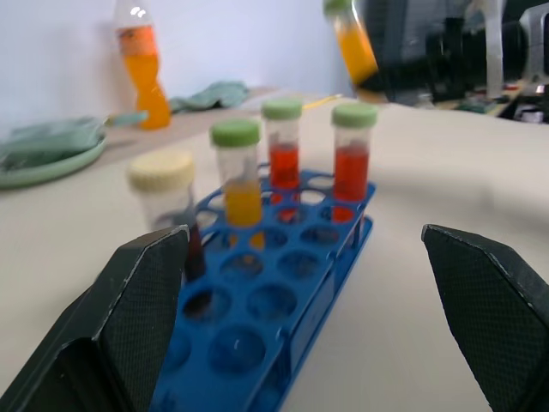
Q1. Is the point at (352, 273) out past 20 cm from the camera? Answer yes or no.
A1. yes

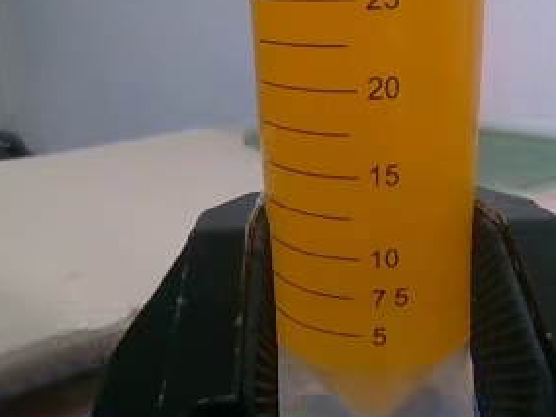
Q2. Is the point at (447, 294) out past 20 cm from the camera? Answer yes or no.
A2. no

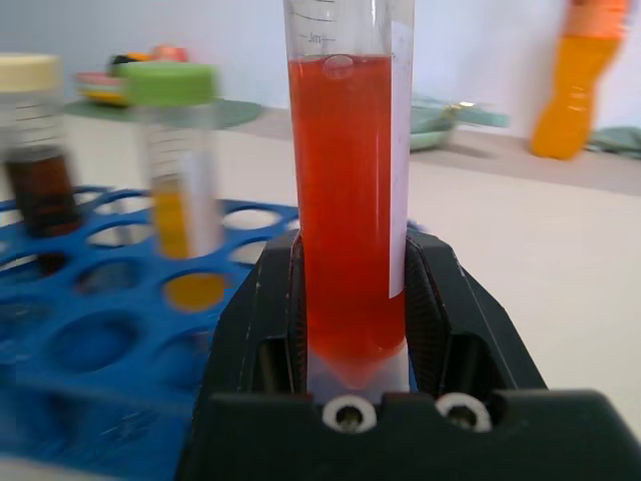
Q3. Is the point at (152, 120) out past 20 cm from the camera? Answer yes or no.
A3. no

